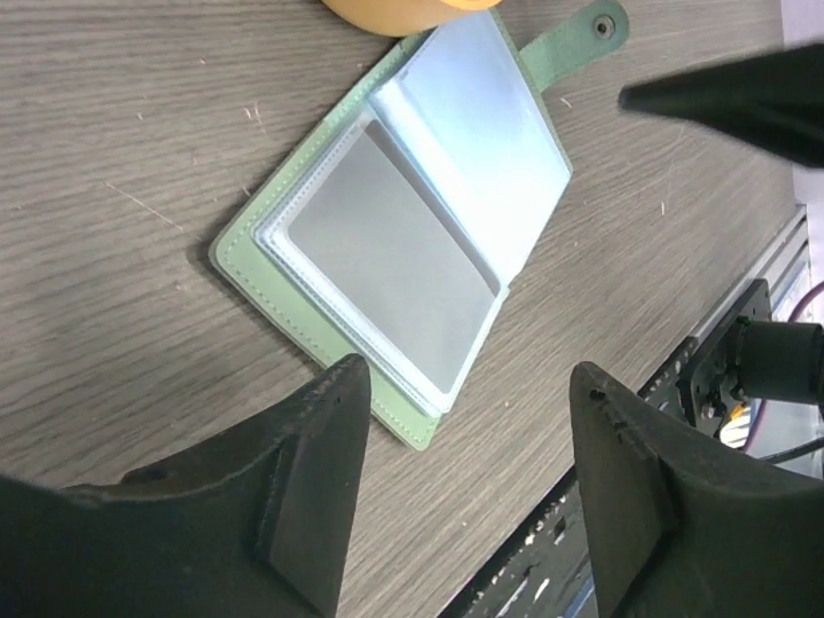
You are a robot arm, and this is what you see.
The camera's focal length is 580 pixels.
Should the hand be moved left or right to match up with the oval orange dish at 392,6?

left

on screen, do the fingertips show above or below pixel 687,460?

above

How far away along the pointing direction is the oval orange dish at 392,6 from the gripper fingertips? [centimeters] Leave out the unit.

9.0

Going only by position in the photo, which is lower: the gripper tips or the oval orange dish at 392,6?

the gripper tips

